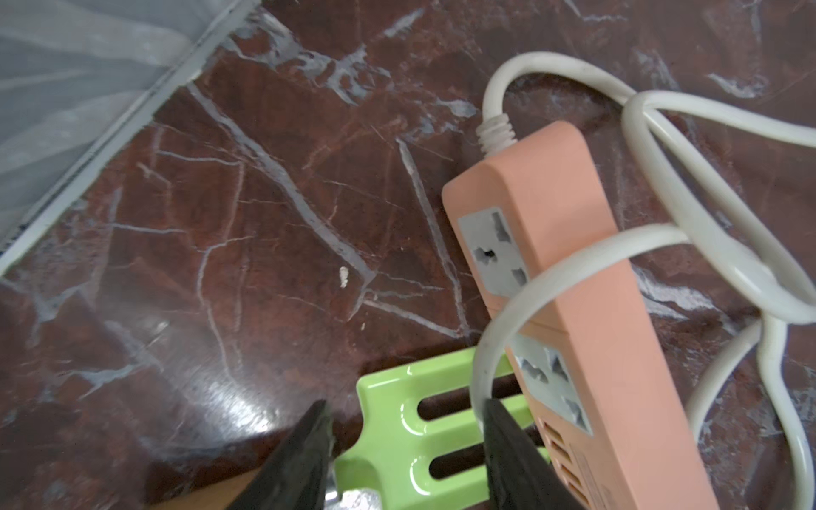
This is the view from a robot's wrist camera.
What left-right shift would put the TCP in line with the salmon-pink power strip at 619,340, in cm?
right: 6.9 centimetres
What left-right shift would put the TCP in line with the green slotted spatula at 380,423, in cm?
left: 1.2 centimetres
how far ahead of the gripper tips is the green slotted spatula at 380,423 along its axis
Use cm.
2.0 centimetres
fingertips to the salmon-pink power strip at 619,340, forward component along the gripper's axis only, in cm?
0.8 centimetres
